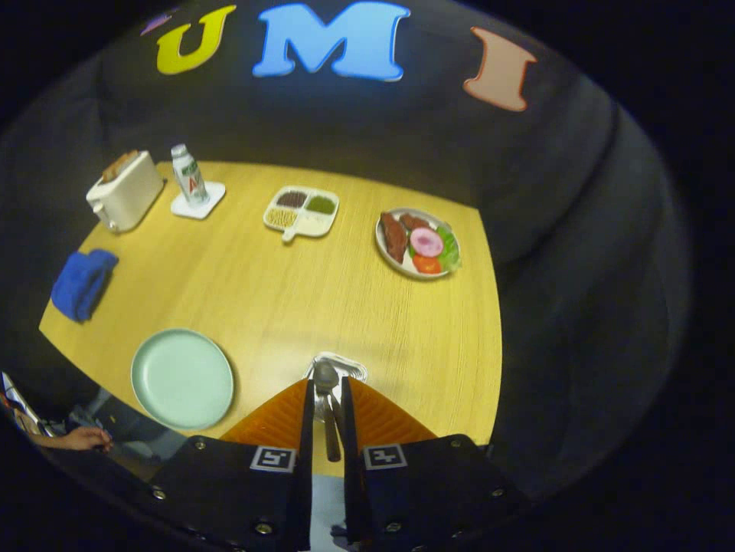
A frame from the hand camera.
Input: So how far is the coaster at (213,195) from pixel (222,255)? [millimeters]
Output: 228 millimeters.
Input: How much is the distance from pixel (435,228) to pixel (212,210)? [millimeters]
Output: 527 millimeters.
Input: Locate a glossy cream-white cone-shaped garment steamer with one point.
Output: The camera can't see the glossy cream-white cone-shaped garment steamer from here.
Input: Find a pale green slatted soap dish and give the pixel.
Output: The camera can't see the pale green slatted soap dish from here.
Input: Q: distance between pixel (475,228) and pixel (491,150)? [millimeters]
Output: 246 millimeters.
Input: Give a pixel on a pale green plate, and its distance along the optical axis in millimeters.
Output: (183,379), 292 millimeters
